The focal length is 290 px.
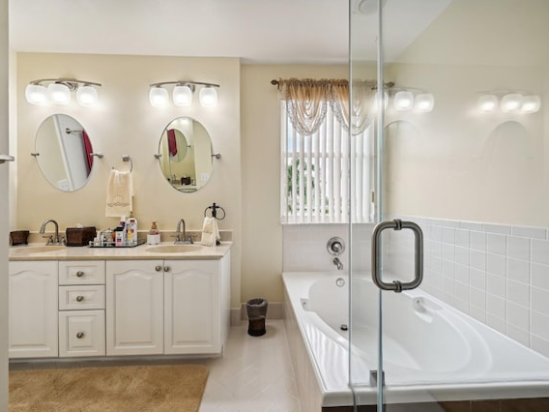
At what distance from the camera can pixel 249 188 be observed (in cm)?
291

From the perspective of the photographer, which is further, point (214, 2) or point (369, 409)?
point (214, 2)

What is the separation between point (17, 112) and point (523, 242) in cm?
385

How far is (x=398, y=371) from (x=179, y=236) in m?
2.10

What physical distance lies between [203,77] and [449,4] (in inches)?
79.9

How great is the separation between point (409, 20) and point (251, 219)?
6.67 ft

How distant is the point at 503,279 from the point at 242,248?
2074mm

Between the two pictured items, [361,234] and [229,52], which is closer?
[361,234]

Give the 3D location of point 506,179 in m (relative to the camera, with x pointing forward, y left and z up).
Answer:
(1.32, -1.04, 0.12)

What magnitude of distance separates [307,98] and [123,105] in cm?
177

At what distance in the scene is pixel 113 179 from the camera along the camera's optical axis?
2633mm

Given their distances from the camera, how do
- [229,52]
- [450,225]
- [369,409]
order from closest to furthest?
[369,409]
[450,225]
[229,52]

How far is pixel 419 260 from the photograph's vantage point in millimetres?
999

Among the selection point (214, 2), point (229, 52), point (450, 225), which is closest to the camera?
point (450, 225)

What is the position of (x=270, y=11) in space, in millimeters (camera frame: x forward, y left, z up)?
(2106, 33, 1417)

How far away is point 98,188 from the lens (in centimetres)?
271

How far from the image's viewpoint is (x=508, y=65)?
1339 millimetres

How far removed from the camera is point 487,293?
1404 mm

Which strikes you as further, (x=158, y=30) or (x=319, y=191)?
(x=319, y=191)

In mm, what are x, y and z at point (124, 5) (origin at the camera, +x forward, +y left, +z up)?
(2032, 1070, 1426)

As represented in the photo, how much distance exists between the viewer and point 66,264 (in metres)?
2.06

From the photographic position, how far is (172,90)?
9.08 feet

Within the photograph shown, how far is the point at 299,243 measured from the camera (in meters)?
2.93
